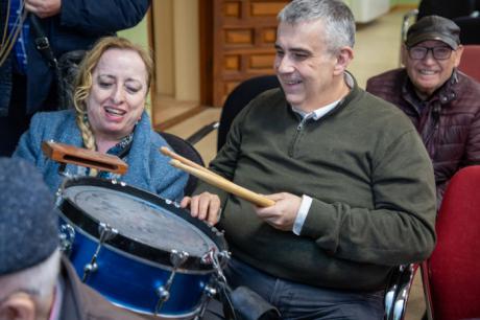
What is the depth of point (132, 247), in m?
2.019
